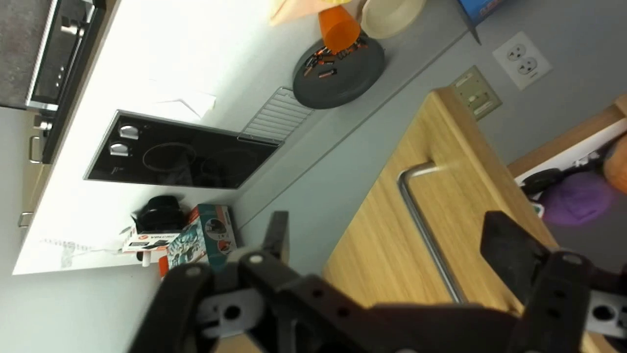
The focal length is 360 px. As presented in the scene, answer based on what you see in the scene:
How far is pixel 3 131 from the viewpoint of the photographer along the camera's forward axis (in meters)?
1.802

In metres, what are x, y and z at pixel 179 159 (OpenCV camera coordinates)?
(-0.422, -0.054, 1.117)

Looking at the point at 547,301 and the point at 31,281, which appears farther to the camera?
the point at 31,281

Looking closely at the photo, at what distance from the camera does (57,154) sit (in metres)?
0.933

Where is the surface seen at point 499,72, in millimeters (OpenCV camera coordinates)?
(405, -228, 786)

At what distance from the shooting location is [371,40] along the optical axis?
2.964ft

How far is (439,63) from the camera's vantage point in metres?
0.884

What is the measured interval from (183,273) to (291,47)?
82.6 centimetres

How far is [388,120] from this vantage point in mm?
982

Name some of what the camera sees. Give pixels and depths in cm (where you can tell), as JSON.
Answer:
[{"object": "cooktop", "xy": [171, 152], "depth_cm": 106.9}, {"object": "door", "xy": [382, 245]}, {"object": "silver bar handle", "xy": [428, 239]}]

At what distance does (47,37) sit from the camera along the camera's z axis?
0.901 m

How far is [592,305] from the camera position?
4.40 inches

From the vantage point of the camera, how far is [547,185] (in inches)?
19.57

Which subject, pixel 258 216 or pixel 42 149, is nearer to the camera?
pixel 42 149

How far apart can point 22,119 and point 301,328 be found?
7.735 feet

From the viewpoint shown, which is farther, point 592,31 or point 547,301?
point 592,31

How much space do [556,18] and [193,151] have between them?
96.7 cm

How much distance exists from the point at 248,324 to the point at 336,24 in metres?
0.745
